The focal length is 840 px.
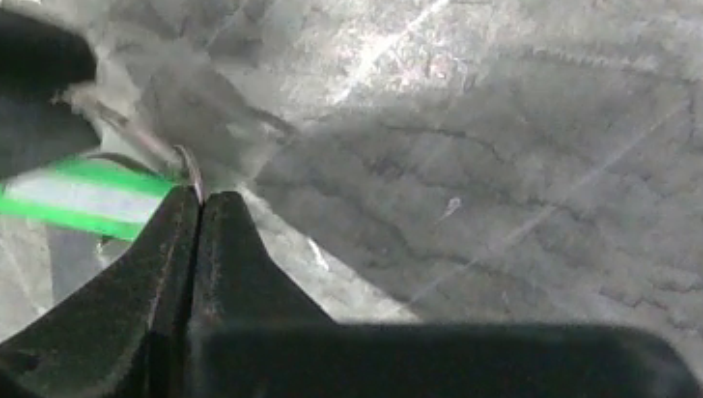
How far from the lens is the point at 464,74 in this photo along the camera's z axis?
0.420 ft

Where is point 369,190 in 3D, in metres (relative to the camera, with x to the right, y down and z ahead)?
(0.003, -0.002, 0.145)

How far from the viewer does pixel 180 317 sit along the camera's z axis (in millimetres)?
89

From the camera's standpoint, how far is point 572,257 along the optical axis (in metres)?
0.13

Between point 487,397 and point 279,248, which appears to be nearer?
point 487,397

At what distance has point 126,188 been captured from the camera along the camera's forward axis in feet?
0.56

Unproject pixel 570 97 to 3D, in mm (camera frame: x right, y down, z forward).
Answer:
(30, -14, 121)

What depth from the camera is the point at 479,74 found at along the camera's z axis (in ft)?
0.42

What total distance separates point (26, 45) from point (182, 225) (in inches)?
1.54

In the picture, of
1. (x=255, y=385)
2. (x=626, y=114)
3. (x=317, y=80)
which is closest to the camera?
(x=255, y=385)

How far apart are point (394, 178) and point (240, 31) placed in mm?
38

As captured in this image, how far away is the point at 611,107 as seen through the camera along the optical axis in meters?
0.12

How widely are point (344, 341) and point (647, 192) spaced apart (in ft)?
0.31

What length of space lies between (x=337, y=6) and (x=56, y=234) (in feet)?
0.33

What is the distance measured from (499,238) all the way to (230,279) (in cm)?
5.2

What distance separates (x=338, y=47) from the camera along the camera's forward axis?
5.41 inches

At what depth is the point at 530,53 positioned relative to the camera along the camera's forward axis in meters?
0.12

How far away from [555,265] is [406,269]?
25 mm

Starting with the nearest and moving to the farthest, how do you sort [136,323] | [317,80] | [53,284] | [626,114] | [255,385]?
1. [255,385]
2. [136,323]
3. [626,114]
4. [317,80]
5. [53,284]

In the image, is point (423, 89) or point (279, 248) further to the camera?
point (279, 248)

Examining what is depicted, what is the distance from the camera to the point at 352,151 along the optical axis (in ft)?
0.47

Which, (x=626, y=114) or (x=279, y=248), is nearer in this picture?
(x=626, y=114)

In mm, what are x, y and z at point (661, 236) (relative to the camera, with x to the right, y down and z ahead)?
(42, 5, 122)
